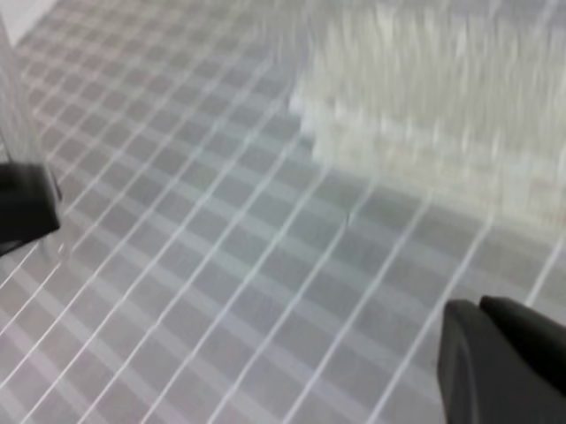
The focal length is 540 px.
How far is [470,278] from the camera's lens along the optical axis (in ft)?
1.224

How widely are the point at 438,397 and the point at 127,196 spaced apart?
13.75 inches

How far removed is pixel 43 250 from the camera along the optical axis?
1.779 feet

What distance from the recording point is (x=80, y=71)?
0.701m

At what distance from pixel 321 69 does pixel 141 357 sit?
27.3 cm

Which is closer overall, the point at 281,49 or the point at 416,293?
the point at 416,293

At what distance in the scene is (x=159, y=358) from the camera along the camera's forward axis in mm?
428

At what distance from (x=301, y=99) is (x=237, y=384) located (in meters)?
0.227

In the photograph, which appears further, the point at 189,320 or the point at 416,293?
the point at 189,320

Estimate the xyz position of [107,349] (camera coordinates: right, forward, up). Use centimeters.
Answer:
(-13.8, 45.0, -10.2)

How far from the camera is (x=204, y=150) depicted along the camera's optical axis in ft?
1.763

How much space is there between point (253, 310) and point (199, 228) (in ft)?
0.344

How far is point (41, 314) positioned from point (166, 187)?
0.164 m

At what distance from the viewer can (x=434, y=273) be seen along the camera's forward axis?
38.4 centimetres

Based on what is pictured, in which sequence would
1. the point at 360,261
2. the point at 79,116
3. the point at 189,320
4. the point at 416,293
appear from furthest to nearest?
the point at 79,116 > the point at 189,320 > the point at 360,261 > the point at 416,293

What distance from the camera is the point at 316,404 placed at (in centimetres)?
36.5

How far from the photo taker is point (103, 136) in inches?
23.99

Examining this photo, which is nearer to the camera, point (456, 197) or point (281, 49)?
point (456, 197)

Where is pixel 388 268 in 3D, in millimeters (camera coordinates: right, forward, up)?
(85, 399, -31)

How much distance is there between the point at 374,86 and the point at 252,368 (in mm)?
229

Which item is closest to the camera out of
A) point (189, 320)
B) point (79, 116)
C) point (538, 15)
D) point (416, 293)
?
point (416, 293)

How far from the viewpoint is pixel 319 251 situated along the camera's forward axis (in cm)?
42.8

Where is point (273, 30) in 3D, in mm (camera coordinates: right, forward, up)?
(0, 597, 217)
